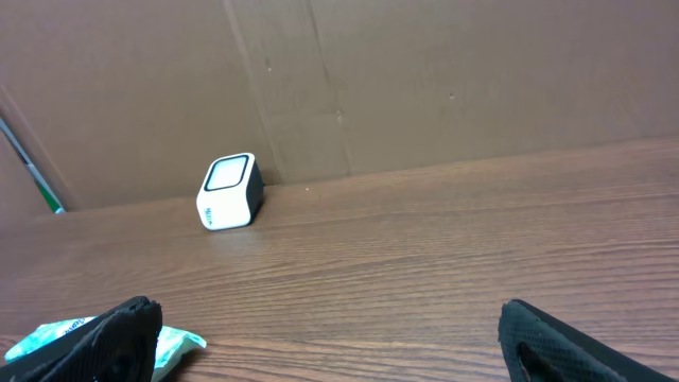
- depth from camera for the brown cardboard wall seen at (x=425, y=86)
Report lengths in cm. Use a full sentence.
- The camera is separated from the brown cardboard wall seen at (x=425, y=86) by 55.6 centimeters.
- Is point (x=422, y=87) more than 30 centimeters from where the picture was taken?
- yes
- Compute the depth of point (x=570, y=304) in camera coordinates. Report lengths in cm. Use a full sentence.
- The distance between the lens and point (x=570, y=304) is 29.4 centimeters.
